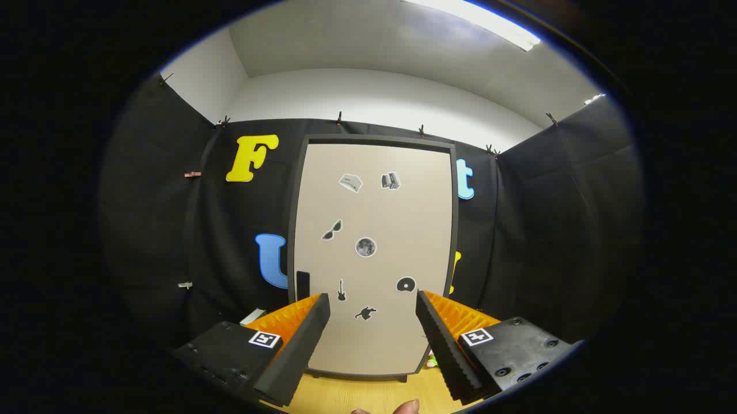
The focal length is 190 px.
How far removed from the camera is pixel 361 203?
0.405 metres

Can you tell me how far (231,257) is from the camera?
766 millimetres

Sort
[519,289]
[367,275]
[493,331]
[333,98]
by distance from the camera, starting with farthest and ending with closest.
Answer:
[333,98] → [519,289] → [367,275] → [493,331]

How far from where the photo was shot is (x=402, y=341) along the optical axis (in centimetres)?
36.9

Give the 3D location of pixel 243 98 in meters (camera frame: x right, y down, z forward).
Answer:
(-1.087, -1.125, 0.983)

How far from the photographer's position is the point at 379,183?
41.1cm

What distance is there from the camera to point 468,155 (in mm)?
1044

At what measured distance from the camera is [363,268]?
1.274 ft

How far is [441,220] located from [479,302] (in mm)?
1019

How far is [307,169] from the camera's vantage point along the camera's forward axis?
1.354ft

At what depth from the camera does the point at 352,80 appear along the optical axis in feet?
3.783

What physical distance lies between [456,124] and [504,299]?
147.8 centimetres

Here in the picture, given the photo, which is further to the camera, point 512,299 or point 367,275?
point 512,299

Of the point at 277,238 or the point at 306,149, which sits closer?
the point at 306,149

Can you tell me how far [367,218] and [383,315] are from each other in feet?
0.863

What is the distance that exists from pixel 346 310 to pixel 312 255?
166mm

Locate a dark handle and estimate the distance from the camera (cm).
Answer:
[302,285], 37.8 cm

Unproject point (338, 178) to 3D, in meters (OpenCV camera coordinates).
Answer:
(-0.077, -0.093, 0.411)

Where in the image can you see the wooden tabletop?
(368, 394)

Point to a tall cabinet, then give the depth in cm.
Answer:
(371, 253), 39.2 cm
